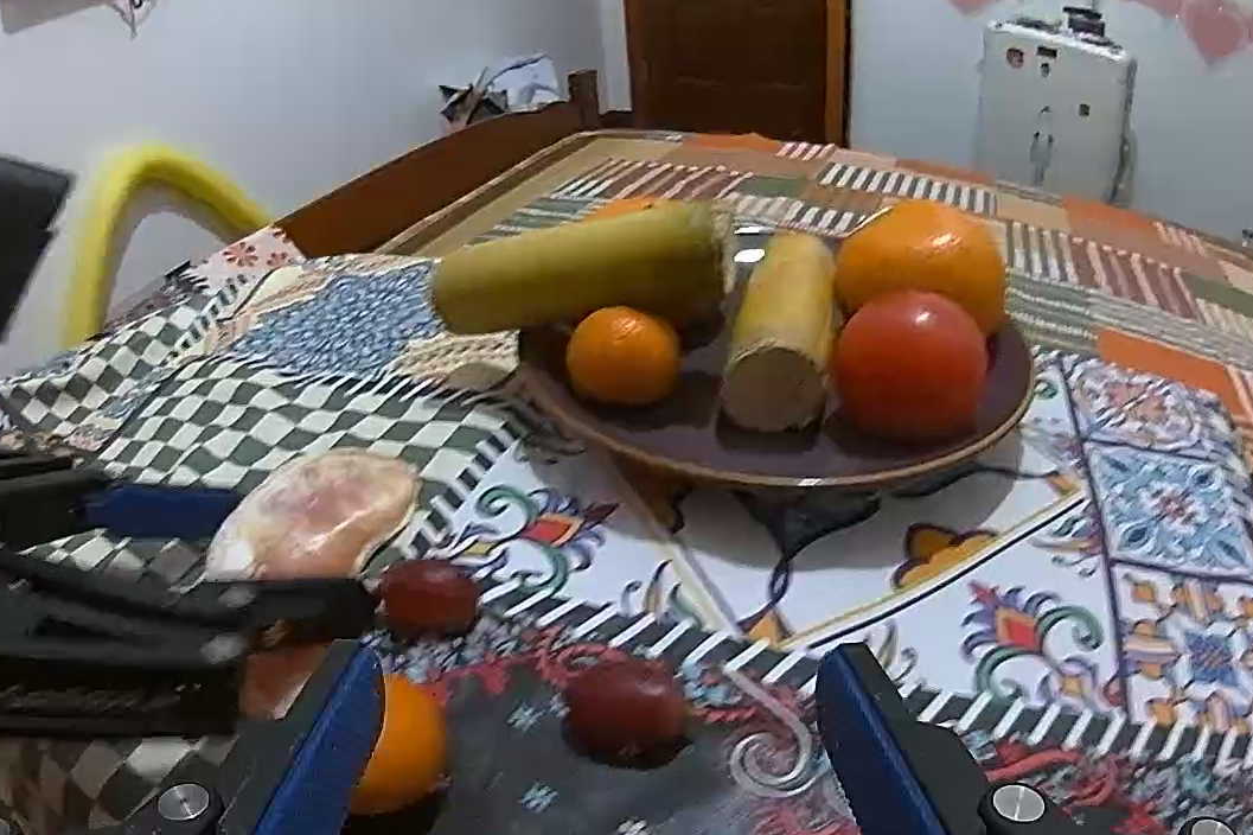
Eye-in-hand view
Question: Pretend the robot grabs the small orange at pixel [626, 352] and brings it to the red tomato at pixel [909, 358]. Does the gripper carry it left or right in the frame?
Answer: right

Question: Measured against the red tomato at pixel [909, 358], does the plate at pixel [685, 433] sit left or right in the frame?
Answer: left

Question: I'm curious, is the small orange at pixel [626, 352] wider than 5 centimetres? True or false?
Answer: False.

